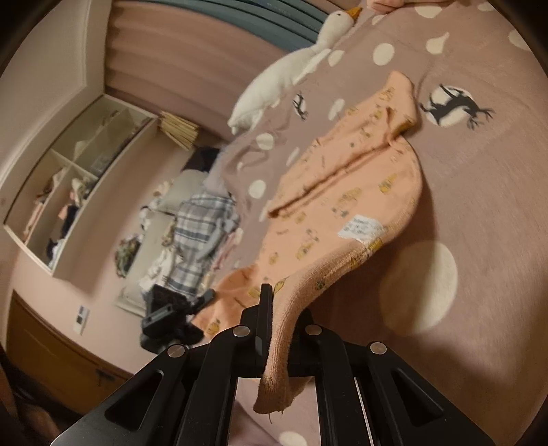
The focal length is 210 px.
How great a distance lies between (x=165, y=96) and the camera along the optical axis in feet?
4.471

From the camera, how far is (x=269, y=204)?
568mm

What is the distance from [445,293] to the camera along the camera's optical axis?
0.097m

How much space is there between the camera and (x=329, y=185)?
30.5 centimetres

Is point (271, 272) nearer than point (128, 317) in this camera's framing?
Yes

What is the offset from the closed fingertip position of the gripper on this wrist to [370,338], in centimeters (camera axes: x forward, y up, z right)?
(0.4, -3.9, 7.1)

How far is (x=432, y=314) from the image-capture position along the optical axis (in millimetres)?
98

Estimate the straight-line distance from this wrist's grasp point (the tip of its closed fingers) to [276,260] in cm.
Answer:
21.6

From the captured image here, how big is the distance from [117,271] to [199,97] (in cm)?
148.0

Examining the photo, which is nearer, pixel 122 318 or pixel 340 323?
pixel 340 323

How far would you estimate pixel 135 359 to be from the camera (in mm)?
1119

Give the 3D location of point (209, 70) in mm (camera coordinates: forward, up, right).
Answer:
(1133, 1195, -467)

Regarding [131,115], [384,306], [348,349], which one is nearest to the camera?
[348,349]

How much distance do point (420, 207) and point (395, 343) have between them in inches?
4.29

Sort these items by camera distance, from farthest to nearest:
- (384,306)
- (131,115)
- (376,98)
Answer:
(131,115) > (376,98) > (384,306)

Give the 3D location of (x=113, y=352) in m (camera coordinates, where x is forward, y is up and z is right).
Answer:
(1.056, -0.858, -1.186)

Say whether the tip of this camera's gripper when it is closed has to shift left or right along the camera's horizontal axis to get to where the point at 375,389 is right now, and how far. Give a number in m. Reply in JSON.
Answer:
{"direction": "right", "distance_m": 0.032}

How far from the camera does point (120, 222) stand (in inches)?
53.85

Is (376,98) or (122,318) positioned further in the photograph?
(122,318)

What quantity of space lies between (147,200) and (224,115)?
0.943 meters

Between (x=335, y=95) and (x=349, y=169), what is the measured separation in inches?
13.16

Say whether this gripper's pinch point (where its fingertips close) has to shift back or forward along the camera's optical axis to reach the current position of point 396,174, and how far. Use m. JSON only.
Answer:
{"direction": "forward", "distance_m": 0.050}

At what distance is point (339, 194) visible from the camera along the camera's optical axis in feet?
0.886

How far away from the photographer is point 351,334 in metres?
0.152

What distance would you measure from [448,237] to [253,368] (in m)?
0.143

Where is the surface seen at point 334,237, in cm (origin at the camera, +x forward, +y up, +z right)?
(23.4, -0.2, 6.8)

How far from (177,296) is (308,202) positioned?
1.030 feet
